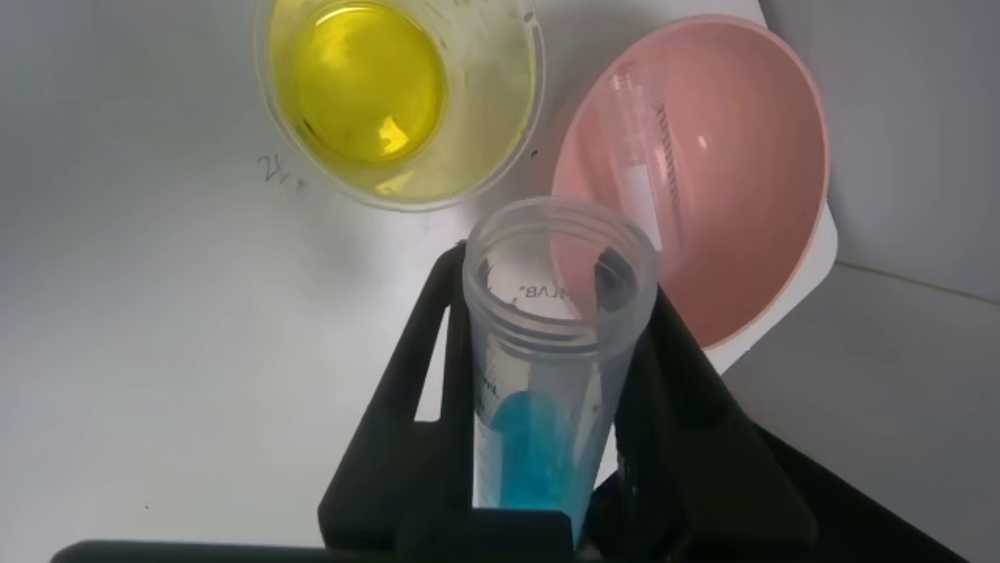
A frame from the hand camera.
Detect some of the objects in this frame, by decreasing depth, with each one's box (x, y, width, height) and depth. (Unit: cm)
pink bowl: [553, 16, 275, 331], 26.2 cm
clear plastic cup: [255, 0, 289, 211], 24.6 cm
yellow liquid: [280, 2, 167, 165], 22.7 cm

